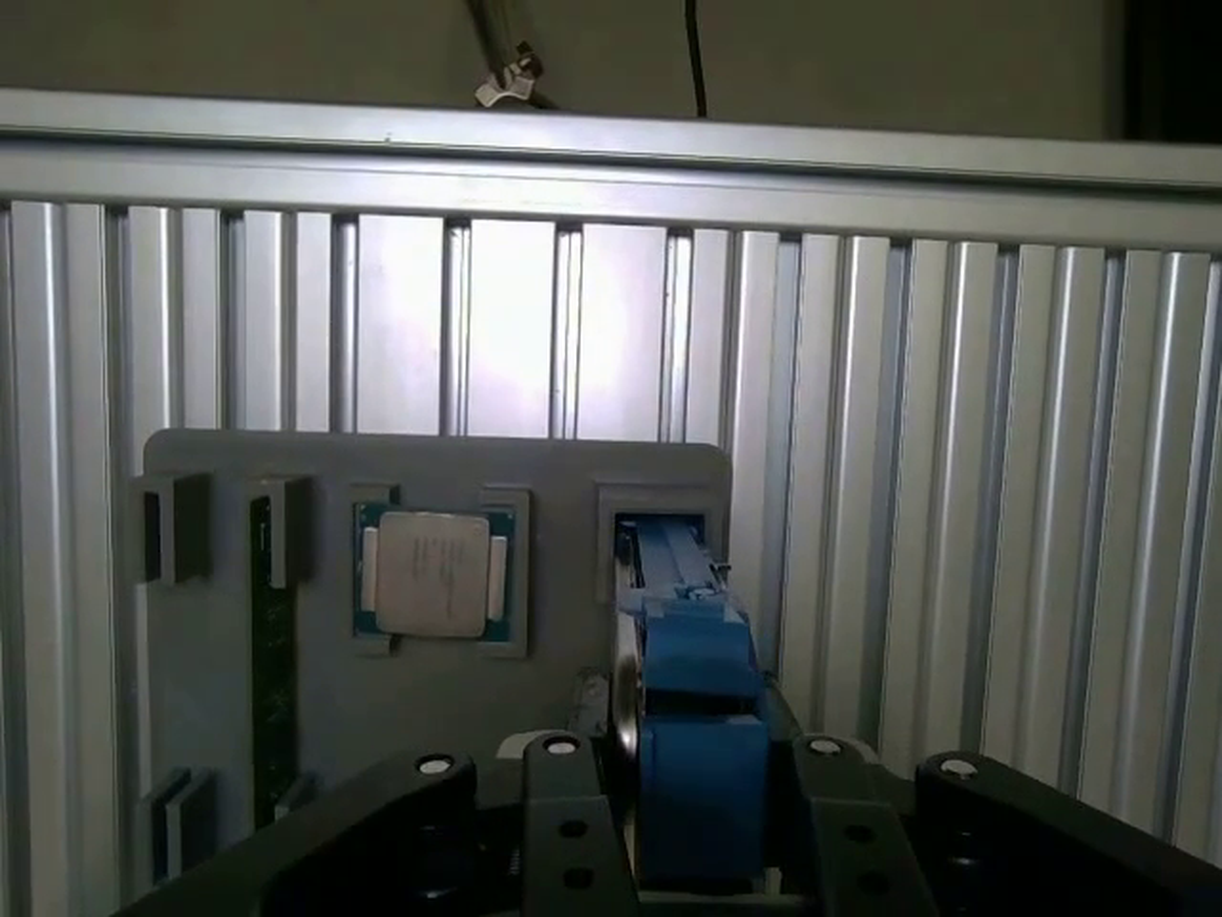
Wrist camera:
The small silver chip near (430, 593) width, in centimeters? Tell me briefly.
Edge to edge, the small silver chip near (430, 593) spans 3.7 centimeters.
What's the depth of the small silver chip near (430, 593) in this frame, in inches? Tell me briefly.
The camera sees the small silver chip near (430, 593) at a depth of 10.0 inches.
